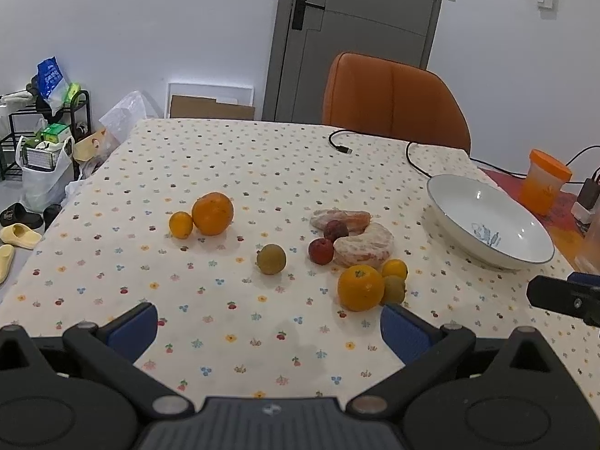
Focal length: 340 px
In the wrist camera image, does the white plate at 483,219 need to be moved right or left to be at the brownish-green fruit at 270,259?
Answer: left
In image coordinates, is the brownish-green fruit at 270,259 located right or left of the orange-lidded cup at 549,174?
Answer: left
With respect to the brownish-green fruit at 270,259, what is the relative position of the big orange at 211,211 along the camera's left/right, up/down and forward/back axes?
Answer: left: 5.5 centimeters, up: 4.2 centimeters, forward: 2.6 centimeters
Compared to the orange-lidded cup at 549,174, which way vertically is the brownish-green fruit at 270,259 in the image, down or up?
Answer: down
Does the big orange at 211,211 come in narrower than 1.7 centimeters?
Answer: no
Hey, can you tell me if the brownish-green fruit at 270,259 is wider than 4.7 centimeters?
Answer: no
